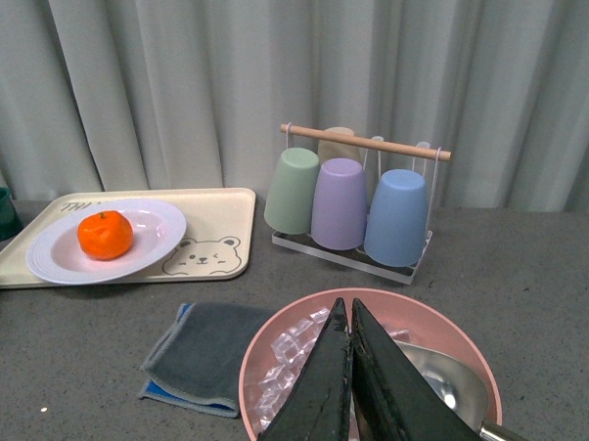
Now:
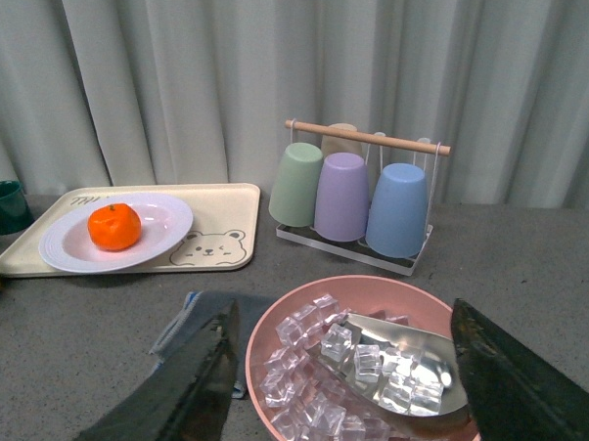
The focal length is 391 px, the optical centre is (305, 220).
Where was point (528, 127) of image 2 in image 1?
[529, 130]
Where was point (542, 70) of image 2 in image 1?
[543, 72]
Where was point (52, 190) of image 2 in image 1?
[42, 195]
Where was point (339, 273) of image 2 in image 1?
[336, 283]
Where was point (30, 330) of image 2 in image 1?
[16, 344]
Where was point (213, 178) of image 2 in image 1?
[208, 182]
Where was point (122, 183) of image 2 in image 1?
[114, 188]
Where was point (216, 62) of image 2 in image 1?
[209, 64]
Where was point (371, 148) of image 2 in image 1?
[369, 152]
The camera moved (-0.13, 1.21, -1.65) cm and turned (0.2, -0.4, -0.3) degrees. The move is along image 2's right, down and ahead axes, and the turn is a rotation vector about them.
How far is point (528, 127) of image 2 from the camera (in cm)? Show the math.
In image 1: (529, 130)
Lens distortion: small
Without the rotation = (529, 130) rotated by (-0.2, 0.4, 0.3) degrees = (533, 132)
Parallax in x = 533 - 528 = 5 px, too small to triangulate
Depth by eye ≈ 70.8 cm
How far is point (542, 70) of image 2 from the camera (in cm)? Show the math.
In image 1: (543, 72)
Lens distortion: small
Without the rotation = (543, 72) rotated by (-0.2, 0.4, 0.3) degrees = (547, 74)
Parallax in x = 547 - 542 = 5 px, too small to triangulate
Depth by eye ≈ 64.4 cm
